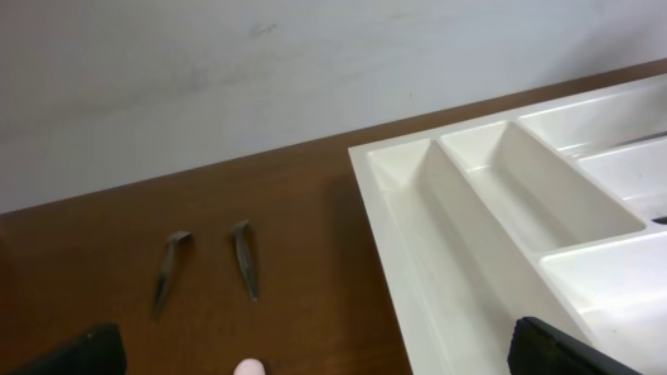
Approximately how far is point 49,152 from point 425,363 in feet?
2.067

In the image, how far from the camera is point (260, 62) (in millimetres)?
567

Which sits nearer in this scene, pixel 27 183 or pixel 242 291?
pixel 242 291

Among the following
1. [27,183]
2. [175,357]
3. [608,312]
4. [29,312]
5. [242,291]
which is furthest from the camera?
[27,183]

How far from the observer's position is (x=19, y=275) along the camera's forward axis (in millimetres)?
466

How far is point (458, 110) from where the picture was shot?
0.612 metres

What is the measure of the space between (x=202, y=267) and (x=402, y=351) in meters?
0.222

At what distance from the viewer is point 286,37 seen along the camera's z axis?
0.555m

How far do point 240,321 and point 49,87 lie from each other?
1.516 ft

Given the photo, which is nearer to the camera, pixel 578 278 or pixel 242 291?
pixel 578 278

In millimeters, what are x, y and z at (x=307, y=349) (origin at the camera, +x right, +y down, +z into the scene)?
(-20, 118, 296)

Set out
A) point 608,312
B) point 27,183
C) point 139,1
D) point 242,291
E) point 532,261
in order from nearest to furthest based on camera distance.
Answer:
point 532,261 < point 608,312 < point 242,291 < point 139,1 < point 27,183

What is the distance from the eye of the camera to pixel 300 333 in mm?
310

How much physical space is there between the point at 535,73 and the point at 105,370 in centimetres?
66.1

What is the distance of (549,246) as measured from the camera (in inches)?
13.13

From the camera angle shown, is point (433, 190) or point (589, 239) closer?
point (589, 239)

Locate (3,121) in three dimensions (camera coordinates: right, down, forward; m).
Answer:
(-0.477, -0.095, 0.571)

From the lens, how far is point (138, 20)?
0.529m

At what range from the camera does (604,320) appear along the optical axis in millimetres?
267

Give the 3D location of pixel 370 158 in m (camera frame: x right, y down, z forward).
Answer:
(0.038, -0.030, 0.435)

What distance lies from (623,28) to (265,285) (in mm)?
608

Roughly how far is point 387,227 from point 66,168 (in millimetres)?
544

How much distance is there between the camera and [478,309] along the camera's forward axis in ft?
0.970
